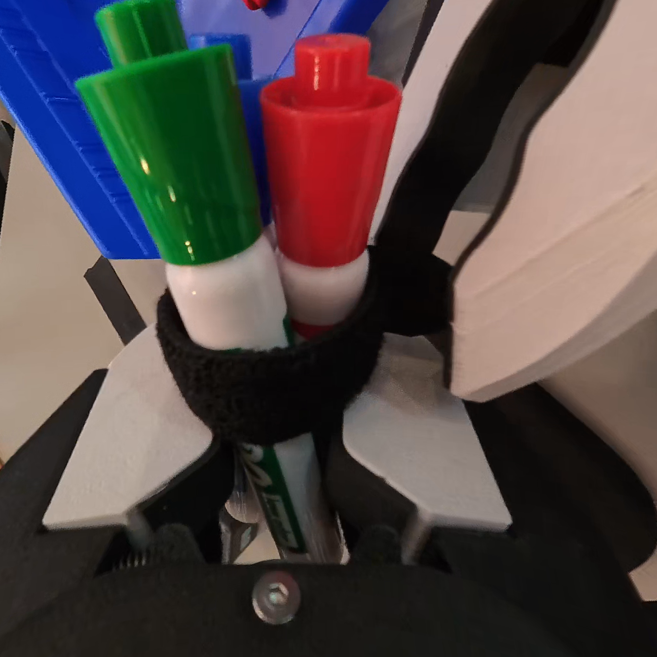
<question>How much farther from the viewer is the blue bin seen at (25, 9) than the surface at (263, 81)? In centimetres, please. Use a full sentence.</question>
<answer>The distance from the camera to the blue bin seen at (25, 9) exceeds that to the surface at (263, 81) by 22.7 cm.</answer>
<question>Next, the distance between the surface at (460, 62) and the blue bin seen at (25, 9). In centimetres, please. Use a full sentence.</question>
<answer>In the real scene, the surface at (460, 62) and the blue bin seen at (25, 9) are separated by 39.3 cm, point to point.</answer>
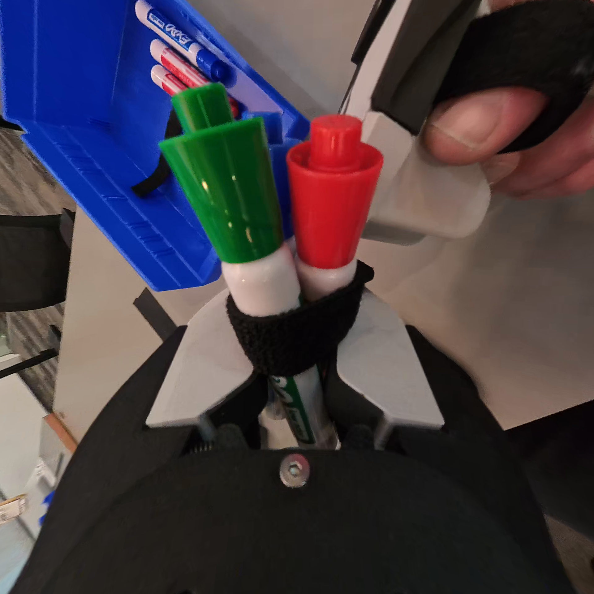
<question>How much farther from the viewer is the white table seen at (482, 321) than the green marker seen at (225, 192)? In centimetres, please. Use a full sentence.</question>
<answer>The distance from the camera to the white table seen at (482, 321) exceeds that to the green marker seen at (225, 192) by 18.1 cm.</answer>
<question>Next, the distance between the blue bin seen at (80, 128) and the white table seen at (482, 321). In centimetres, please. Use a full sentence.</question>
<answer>In the real scene, the blue bin seen at (80, 128) and the white table seen at (482, 321) are separated by 53.5 cm, point to point.</answer>
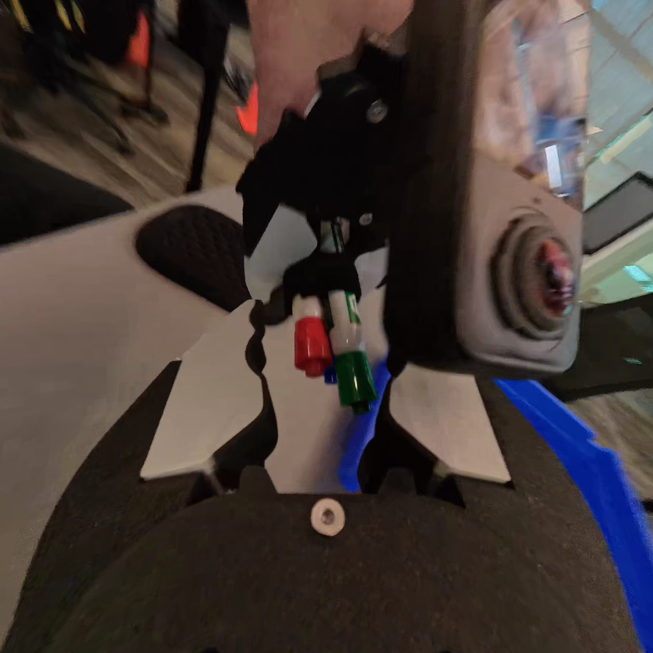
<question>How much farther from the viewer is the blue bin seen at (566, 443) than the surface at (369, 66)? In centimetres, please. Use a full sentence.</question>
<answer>The distance from the camera to the blue bin seen at (566, 443) exceeds that to the surface at (369, 66) by 27.3 cm.</answer>
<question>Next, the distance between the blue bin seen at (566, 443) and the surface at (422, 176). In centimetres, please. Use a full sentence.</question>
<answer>In the real scene, the blue bin seen at (566, 443) and the surface at (422, 176) are separated by 45.0 cm, point to point.</answer>
